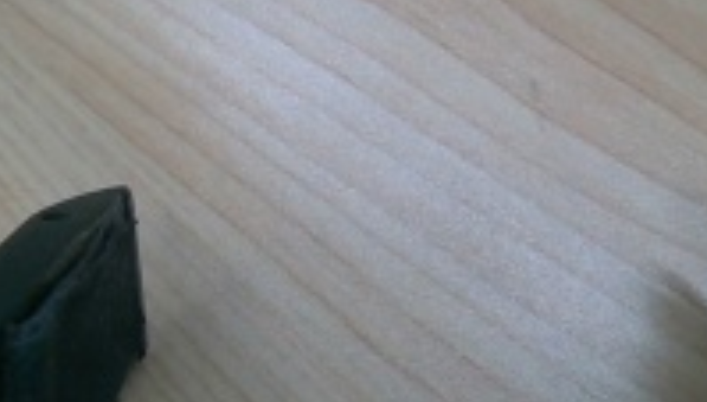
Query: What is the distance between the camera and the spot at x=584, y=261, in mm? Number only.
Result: 109
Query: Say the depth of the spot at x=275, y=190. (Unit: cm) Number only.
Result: 11.4
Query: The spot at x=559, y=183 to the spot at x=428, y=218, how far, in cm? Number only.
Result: 2.1
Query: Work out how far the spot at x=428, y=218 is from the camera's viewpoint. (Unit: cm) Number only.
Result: 11.2
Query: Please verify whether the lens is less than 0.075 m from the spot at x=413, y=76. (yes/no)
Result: no
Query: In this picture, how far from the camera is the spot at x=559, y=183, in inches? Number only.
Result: 4.5
